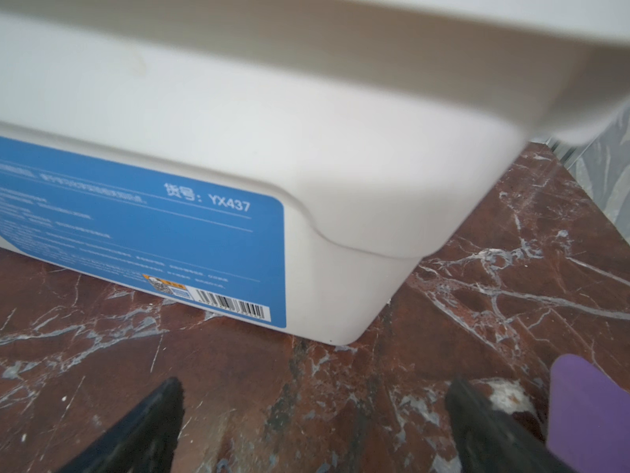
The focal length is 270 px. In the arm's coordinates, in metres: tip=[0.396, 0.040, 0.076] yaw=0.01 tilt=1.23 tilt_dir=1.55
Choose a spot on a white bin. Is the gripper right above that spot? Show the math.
White bin: pixel (312, 163)
Going straight down, the gripper lands at: (298, 431)
Error right in the picture ≈ -0.005 m (measured in the arm's xy plane; from this camera angle, the point appears right of the landing spot)
Error up in the picture ≈ 0.028 m
Picture right, in the arm's axes = (cos(yaw), sin(yaw)) = (cos(0.01), sin(0.01)) = (1.000, 0.010)
Picture up, in the arm's axes = (-sin(yaw), cos(yaw)) = (-0.010, 1.000)
Move = error right × picture right + error up × picture up = -0.005 × (1.000, 0.010) + 0.028 × (-0.010, 1.000) = (-0.005, 0.028) m
New position = tip + move = (0.396, 0.040) + (-0.005, 0.028) = (0.391, 0.068) m
Length of the move = √((-0.005)² + 0.028²) = 0.028 m
Lined up (within 0.02 m)? 0.028 ≥ 0.02, so no
